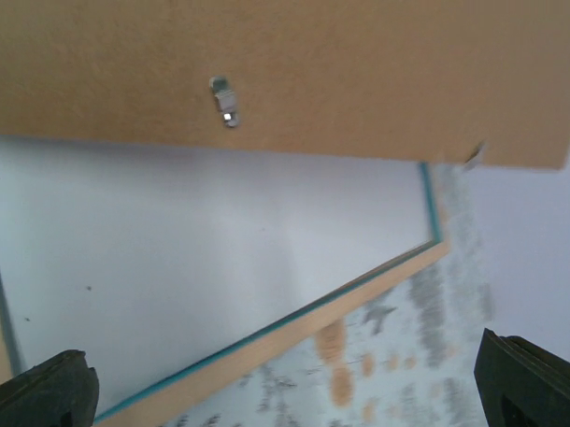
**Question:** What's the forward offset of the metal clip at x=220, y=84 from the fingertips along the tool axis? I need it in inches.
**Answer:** 4.2 inches

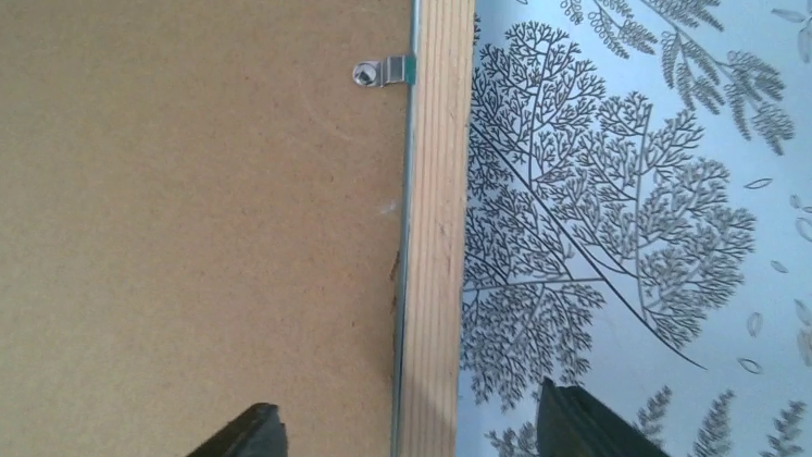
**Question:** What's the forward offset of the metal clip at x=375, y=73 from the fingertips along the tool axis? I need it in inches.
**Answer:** 3.1 inches

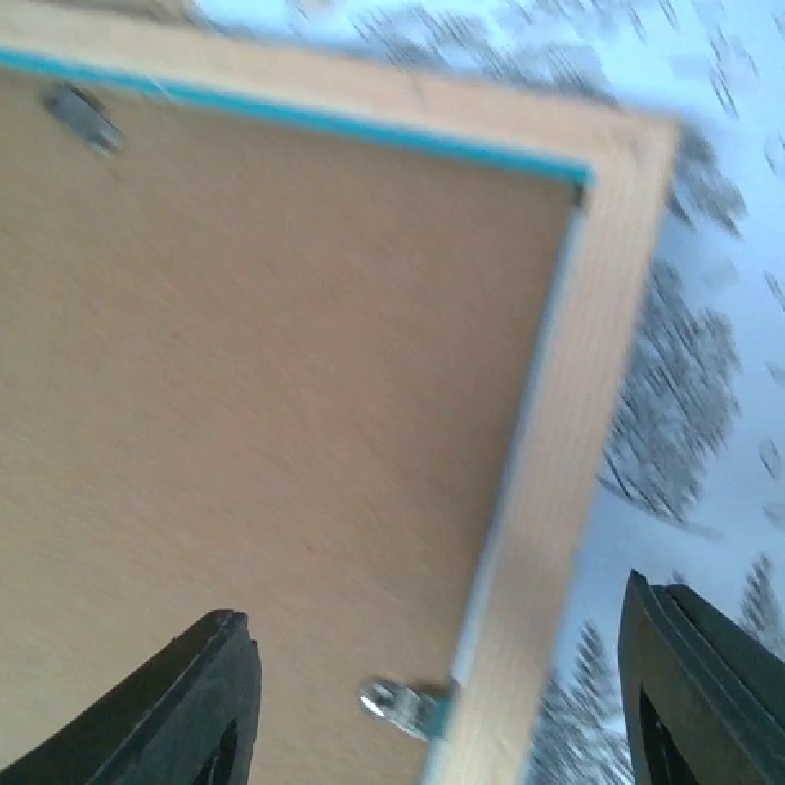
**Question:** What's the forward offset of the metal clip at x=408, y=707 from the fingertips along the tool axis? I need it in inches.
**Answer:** 1.3 inches

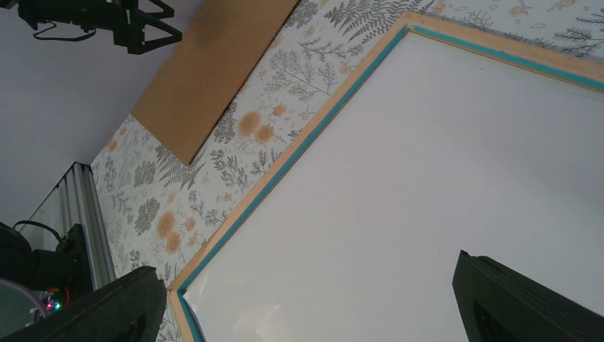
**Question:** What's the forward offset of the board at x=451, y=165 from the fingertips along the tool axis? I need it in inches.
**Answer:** 7.1 inches

